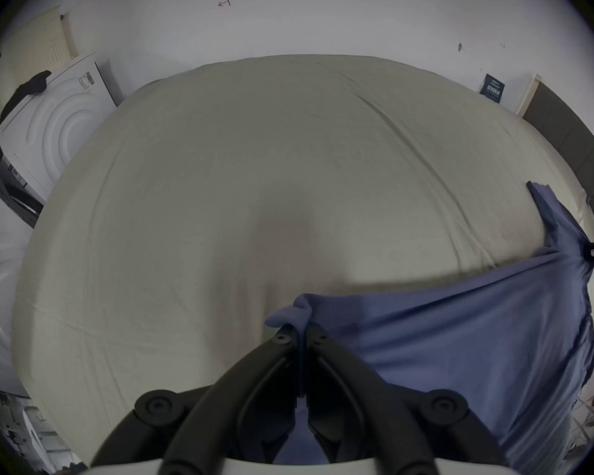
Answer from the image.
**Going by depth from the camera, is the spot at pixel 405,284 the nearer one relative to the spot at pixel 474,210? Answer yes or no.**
Yes.

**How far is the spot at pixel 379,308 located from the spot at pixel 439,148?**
24.1 centimeters.

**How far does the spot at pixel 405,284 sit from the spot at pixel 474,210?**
13.9 centimeters.

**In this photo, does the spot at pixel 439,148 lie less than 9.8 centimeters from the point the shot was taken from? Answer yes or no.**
No.

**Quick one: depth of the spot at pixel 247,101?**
27.5 centimeters.

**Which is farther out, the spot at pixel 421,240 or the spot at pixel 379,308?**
The spot at pixel 421,240.

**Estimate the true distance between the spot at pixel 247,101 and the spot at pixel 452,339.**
40.9 centimeters.

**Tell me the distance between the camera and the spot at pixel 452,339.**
12.0 centimeters.

